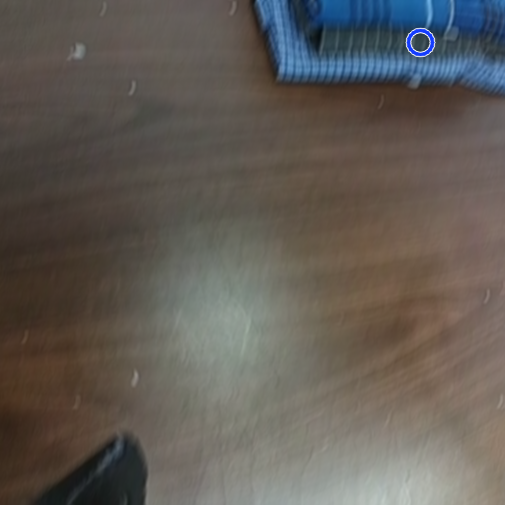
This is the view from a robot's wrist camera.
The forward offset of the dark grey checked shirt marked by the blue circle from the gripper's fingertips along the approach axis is 33.9 cm.
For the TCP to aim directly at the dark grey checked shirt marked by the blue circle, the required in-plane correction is 8.0 cm right and 7.9 cm up.
